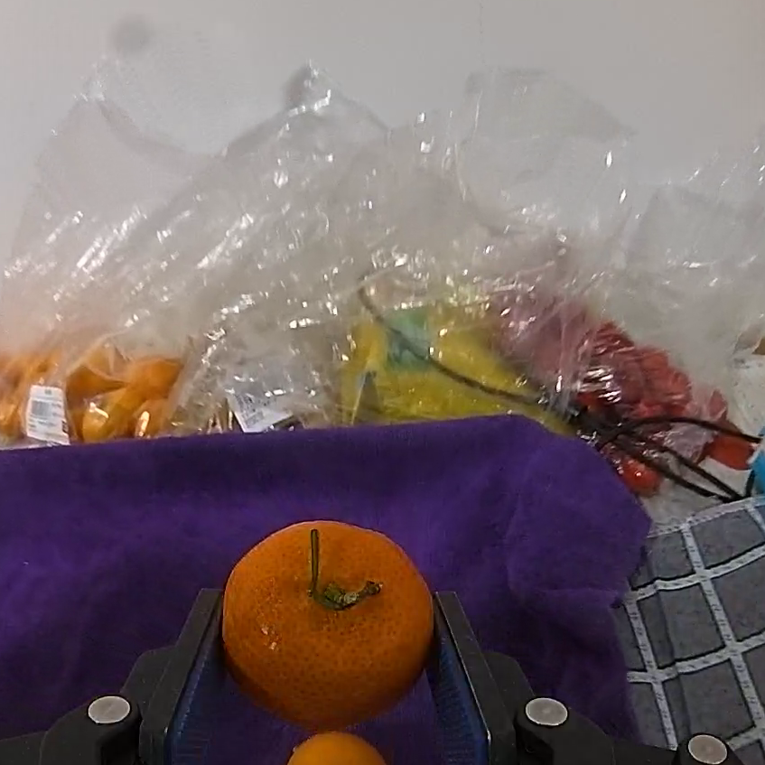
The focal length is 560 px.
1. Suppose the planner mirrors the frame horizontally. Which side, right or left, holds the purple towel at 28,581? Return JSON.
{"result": "right"}
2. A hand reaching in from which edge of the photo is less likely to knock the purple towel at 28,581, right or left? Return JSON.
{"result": "right"}
